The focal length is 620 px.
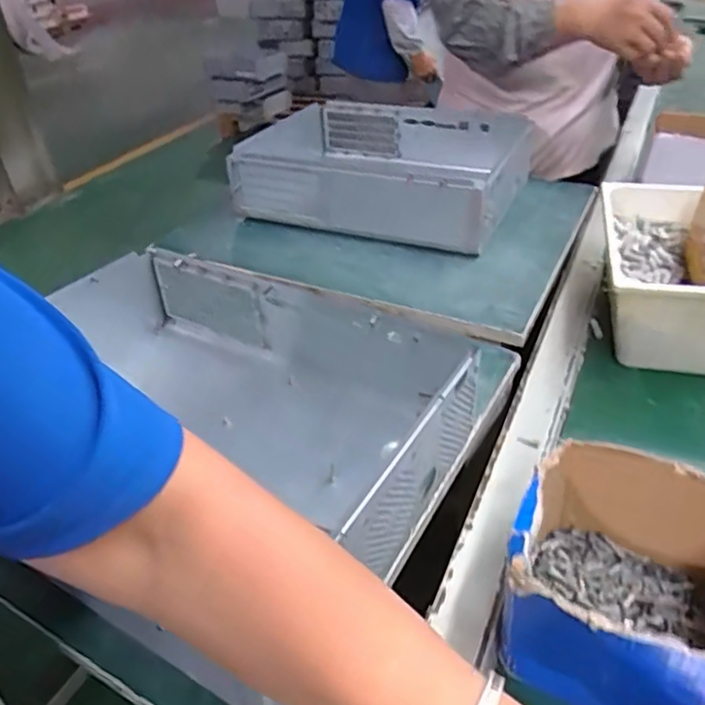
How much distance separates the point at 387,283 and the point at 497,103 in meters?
0.484

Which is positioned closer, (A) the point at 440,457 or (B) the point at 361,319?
(A) the point at 440,457

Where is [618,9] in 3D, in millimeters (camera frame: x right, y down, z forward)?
(360, -465, 834)

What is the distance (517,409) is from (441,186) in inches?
14.96

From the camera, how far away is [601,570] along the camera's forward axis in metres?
0.468

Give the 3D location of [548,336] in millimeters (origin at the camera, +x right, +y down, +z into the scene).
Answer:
(235, -20, 741)

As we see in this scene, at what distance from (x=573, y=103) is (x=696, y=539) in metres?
0.912

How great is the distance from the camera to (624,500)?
1.474ft

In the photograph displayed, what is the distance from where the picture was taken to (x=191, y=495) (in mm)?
248

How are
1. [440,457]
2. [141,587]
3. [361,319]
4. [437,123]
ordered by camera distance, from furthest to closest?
[437,123] → [361,319] → [440,457] → [141,587]

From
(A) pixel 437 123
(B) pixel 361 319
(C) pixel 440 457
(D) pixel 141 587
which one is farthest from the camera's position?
(A) pixel 437 123

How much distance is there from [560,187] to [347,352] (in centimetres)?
63.3

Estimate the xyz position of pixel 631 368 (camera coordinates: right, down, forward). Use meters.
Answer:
(0.317, 0.019, 0.700)

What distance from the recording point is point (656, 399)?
66.5 cm

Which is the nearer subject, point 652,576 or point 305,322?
point 652,576

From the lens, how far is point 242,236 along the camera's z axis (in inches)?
39.88

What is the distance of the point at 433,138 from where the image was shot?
1.123 m

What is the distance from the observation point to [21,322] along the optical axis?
0.754 ft

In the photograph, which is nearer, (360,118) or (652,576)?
(652,576)

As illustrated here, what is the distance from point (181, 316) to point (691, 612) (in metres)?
0.590

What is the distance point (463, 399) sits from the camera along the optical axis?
1.812 ft

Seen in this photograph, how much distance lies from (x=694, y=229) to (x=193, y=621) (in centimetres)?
78.9

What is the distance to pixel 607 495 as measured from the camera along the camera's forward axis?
45.6cm
